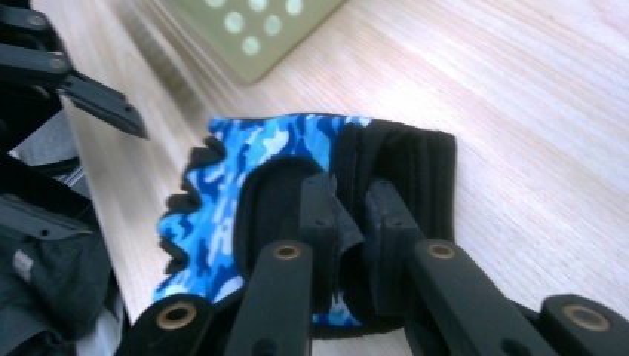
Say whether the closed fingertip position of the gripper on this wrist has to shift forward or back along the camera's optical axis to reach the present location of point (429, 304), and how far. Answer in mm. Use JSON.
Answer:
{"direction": "back", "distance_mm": 54}

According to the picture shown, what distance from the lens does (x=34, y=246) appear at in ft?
1.06

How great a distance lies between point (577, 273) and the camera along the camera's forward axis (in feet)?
0.34

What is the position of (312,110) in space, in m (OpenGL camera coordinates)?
(-0.001, 0.035, -0.166)

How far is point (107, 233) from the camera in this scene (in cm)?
18.9

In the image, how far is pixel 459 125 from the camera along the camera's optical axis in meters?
0.14

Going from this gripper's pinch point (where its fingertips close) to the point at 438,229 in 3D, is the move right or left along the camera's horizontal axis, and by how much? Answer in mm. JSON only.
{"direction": "right", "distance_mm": 29}

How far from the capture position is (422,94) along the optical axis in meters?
0.15

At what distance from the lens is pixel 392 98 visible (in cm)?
15.2

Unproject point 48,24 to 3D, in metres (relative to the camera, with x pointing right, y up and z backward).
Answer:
(-0.126, 0.073, -0.152)

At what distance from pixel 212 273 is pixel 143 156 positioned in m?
0.13

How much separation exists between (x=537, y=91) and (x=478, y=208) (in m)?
0.06

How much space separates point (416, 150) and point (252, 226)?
2.28 inches

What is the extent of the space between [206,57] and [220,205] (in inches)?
5.19

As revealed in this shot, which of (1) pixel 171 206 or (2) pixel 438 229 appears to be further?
(1) pixel 171 206

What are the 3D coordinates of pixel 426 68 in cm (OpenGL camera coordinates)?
(5.3, 5.1, -15.0)

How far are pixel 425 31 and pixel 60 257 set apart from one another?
371 mm

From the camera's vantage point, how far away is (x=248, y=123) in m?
0.14

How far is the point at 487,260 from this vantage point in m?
0.12

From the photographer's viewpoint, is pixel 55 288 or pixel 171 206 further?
pixel 55 288

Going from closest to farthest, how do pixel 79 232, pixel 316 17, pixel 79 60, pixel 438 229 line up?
1. pixel 438 229
2. pixel 79 232
3. pixel 316 17
4. pixel 79 60

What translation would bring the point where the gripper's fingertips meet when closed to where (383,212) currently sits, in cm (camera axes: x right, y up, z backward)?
(0.8, -0.2, 3.4)

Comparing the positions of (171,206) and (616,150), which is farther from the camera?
(171,206)

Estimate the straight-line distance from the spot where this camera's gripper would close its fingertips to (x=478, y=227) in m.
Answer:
0.05

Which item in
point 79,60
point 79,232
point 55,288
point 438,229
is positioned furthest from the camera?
point 55,288

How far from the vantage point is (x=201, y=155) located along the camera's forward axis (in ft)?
0.48

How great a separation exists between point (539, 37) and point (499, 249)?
9.3 cm
